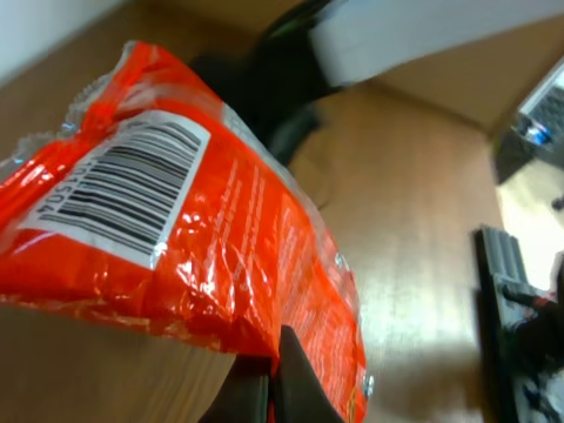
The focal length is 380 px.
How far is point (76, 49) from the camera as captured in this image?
60.7 cm

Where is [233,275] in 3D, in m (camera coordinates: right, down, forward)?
(-0.011, 0.014, 0.082)

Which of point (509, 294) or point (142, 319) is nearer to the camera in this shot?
point (142, 319)

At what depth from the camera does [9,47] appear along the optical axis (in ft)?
1.724

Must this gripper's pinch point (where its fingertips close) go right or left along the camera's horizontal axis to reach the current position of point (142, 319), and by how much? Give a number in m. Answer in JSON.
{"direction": "left", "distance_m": 0.023}

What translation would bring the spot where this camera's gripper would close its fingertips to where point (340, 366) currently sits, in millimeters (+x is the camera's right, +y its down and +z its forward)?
(24, 22, 43)

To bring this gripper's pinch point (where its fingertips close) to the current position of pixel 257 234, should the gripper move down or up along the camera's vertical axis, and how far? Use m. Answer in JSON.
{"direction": "up", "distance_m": 0.028}

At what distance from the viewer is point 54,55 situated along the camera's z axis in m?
0.584

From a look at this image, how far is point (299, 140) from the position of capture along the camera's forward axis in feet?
1.190

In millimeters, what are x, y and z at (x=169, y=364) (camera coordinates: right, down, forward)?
(-105, 144, 354)

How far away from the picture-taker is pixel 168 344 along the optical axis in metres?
0.365

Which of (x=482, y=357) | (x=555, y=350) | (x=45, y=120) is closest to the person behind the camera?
(x=555, y=350)

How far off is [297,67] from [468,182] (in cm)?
49.9

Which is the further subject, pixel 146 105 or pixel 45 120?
pixel 45 120

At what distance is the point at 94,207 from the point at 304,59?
25.2 cm

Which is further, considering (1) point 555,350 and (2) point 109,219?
(1) point 555,350

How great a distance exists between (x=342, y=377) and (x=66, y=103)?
21.62 inches

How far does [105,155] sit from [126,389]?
316 millimetres

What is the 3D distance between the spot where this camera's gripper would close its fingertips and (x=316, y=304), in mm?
42

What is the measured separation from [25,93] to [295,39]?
433 mm

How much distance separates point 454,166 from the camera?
69.8cm

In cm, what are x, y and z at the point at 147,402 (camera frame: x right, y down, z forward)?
(-11.8, 16.8, 33.0)

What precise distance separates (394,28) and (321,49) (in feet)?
0.173

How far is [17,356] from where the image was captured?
322 mm

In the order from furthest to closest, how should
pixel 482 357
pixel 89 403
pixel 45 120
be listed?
1. pixel 45 120
2. pixel 482 357
3. pixel 89 403

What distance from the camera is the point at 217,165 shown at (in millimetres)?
95

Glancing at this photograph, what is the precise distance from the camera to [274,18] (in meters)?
0.794
